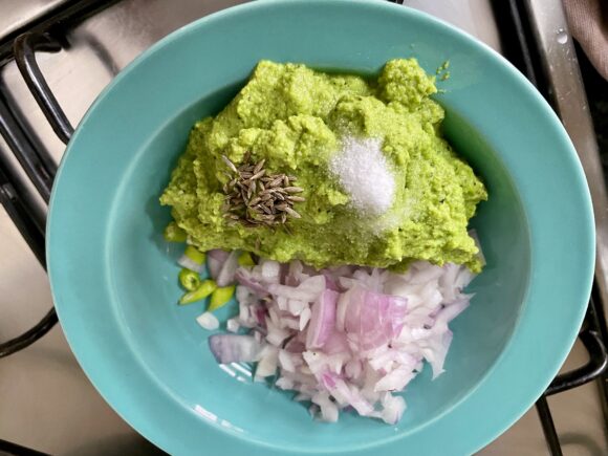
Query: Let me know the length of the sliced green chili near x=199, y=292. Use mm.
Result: around 13 mm
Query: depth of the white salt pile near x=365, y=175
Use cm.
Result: around 26.2 cm
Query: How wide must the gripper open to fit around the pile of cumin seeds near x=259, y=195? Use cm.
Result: around 2.4 cm
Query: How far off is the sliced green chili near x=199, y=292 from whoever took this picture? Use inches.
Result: around 12.2 in
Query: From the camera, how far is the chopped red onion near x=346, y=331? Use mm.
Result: around 305 mm
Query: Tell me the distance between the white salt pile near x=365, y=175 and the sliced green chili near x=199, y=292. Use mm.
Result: around 77 mm
